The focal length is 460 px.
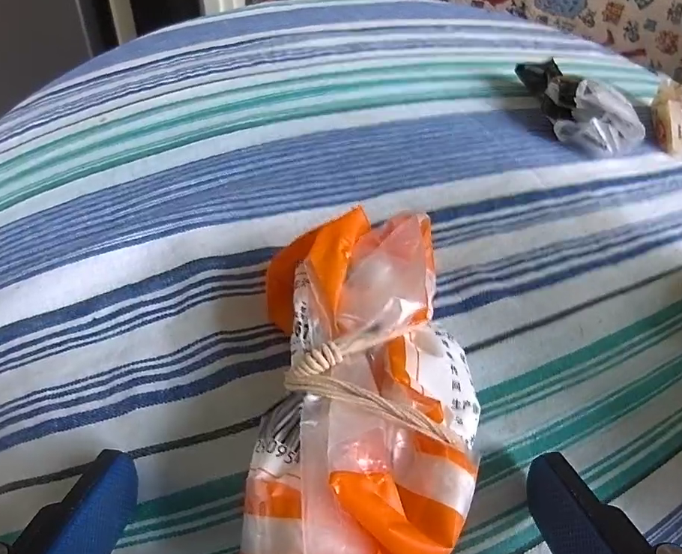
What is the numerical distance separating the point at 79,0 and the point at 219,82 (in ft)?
1.441

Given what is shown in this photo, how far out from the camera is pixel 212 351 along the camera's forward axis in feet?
0.405

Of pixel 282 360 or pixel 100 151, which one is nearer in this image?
pixel 282 360

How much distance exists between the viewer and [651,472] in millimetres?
103

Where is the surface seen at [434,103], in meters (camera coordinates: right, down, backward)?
(0.048, -0.091, -0.226)

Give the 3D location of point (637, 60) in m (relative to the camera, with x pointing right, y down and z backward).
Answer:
(0.462, -0.354, -0.563)

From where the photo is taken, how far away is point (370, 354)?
0.092 metres

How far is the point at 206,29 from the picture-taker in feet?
0.980

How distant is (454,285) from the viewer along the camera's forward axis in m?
0.144

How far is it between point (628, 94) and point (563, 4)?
1.162 ft

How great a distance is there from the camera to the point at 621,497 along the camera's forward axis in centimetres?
9.8

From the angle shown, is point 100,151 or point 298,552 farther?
point 100,151

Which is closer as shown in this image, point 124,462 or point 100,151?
point 124,462

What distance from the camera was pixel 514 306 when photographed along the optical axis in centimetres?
13.9

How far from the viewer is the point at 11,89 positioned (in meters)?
0.538

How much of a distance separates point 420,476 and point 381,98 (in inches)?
7.66

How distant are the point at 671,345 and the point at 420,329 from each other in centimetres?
10.7

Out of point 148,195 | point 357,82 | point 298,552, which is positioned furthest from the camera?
point 357,82

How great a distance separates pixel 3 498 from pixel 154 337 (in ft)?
0.214

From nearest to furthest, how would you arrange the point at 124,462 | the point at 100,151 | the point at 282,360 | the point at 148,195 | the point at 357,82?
the point at 124,462, the point at 282,360, the point at 148,195, the point at 100,151, the point at 357,82

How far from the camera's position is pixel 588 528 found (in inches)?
2.71

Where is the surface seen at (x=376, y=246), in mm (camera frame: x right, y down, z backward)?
(9, -7, -112)

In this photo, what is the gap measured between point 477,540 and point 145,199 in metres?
0.159
